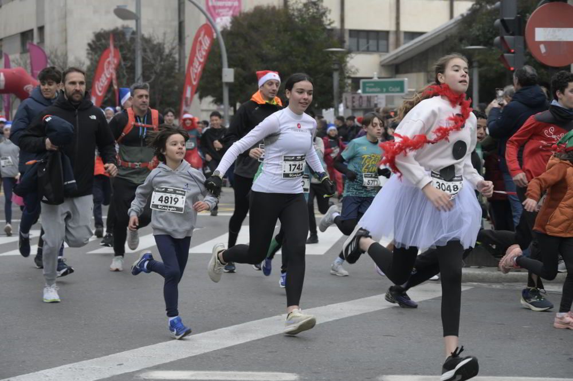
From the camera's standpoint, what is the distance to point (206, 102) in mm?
62688

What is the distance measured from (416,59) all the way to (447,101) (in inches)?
2326

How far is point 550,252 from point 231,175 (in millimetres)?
11703

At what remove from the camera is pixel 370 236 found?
6.34 metres

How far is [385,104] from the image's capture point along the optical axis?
28.6 meters

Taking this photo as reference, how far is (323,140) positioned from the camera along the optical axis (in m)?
19.9

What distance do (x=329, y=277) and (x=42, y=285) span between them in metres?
2.89

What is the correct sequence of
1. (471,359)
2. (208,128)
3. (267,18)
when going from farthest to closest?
(267,18) > (208,128) > (471,359)

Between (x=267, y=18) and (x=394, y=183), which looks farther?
(x=267, y=18)

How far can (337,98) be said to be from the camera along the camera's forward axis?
3253 centimetres

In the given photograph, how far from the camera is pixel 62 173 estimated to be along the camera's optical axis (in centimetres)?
773

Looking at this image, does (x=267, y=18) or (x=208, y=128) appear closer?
(x=208, y=128)

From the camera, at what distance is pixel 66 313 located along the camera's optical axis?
736 cm

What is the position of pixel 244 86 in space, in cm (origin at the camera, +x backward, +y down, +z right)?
(-4759, -547, -221)

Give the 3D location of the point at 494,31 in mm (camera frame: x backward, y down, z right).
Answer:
(-43688, -7673, 10033)

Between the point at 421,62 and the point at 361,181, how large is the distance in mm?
54991

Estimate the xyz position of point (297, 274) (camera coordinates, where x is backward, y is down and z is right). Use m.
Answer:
(-6.57, 0.61, 0.08)

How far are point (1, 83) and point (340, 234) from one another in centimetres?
1209

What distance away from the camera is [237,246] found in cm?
730

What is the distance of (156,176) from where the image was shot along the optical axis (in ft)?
22.4

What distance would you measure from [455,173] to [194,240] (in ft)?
24.7

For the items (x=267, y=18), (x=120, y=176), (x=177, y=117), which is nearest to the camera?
(x=120, y=176)

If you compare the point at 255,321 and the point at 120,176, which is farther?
the point at 120,176
